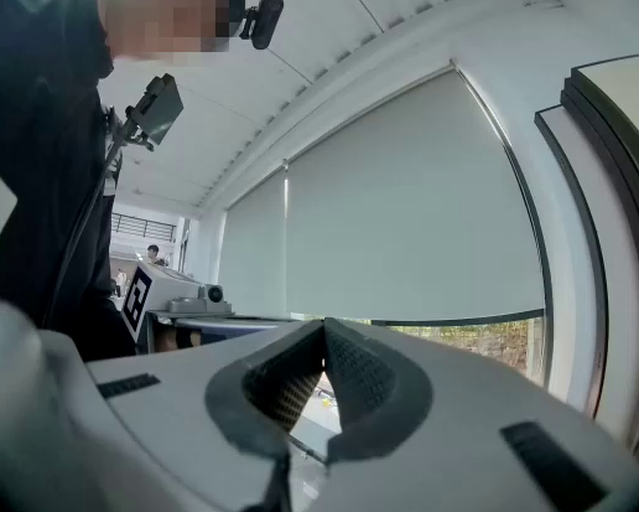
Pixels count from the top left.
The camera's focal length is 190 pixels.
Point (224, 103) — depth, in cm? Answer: Roughly 130.2 centimetres.
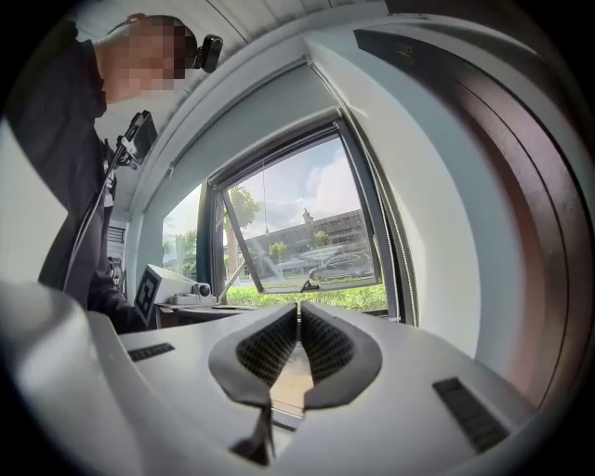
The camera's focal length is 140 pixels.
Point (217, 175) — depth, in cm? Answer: Roughly 74.4 centimetres.
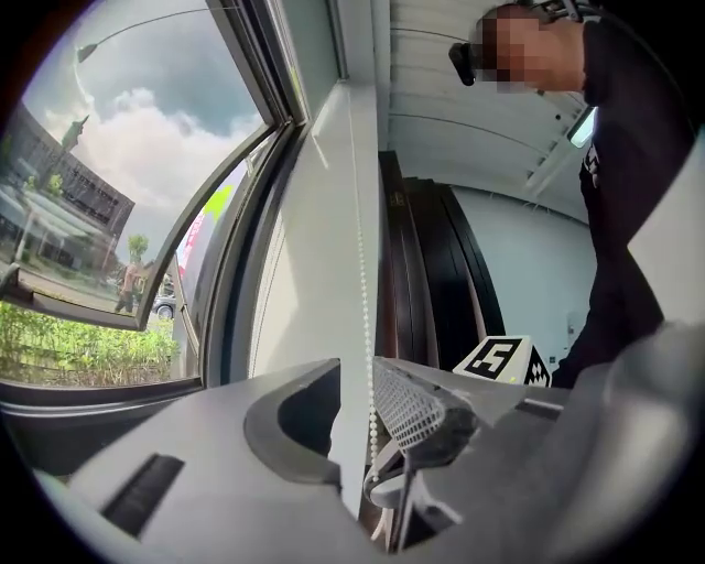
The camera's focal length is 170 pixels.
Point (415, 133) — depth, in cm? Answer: Roughly 113.8 centimetres.
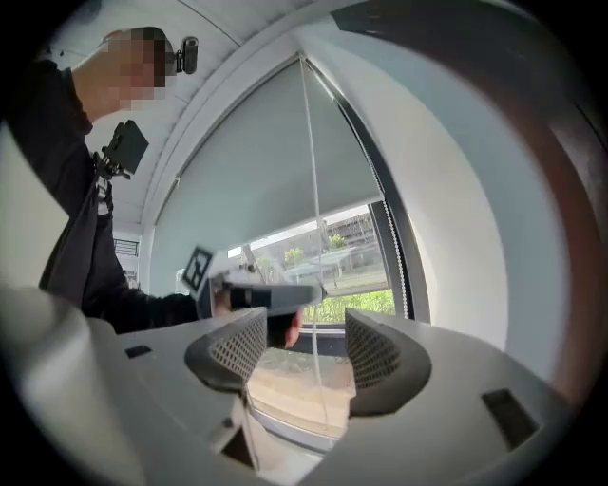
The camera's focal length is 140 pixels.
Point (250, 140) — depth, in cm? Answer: Roughly 63.3 centimetres.
